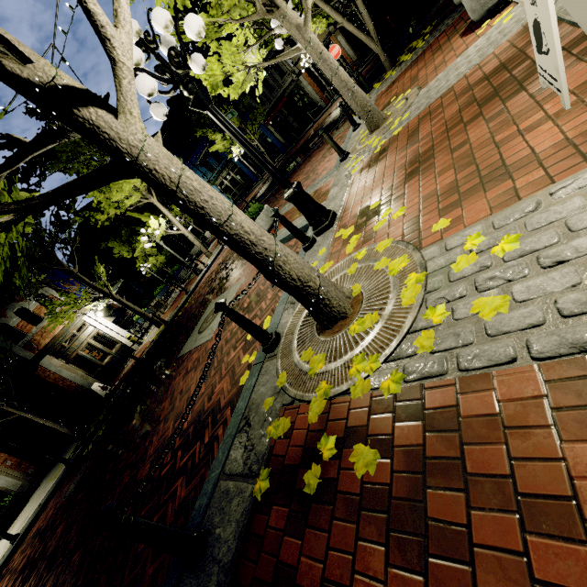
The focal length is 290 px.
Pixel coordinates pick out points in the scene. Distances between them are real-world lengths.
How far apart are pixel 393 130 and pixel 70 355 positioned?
17.0m

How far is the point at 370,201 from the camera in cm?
425

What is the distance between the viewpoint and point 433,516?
133 centimetres

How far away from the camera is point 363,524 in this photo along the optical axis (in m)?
1.54

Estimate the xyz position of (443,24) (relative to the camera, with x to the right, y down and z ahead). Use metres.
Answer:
(4.22, -7.57, 8.25)

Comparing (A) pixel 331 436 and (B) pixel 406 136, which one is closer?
(A) pixel 331 436

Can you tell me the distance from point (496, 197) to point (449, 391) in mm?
1645

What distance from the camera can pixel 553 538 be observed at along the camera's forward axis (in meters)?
1.04

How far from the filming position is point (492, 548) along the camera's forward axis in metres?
1.14

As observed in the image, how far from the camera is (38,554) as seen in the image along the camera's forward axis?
20.8 ft

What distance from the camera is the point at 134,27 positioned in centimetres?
357

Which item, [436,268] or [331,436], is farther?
[436,268]

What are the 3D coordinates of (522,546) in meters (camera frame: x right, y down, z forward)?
(0.84, 0.93, 1.08)

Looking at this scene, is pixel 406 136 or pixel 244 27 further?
pixel 244 27

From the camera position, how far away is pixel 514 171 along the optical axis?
236 cm

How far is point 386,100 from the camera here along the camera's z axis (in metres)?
7.77

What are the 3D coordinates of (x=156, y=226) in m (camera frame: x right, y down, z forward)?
(-7.15, -3.51, 15.30)

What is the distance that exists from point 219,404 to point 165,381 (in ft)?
13.2

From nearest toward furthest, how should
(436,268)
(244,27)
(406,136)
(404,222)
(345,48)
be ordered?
(436,268)
(404,222)
(406,136)
(244,27)
(345,48)

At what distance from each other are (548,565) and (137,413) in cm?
847

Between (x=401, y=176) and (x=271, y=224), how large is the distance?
16.0 ft

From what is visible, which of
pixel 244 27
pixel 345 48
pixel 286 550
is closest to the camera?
pixel 286 550

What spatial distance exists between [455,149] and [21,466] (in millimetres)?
17933
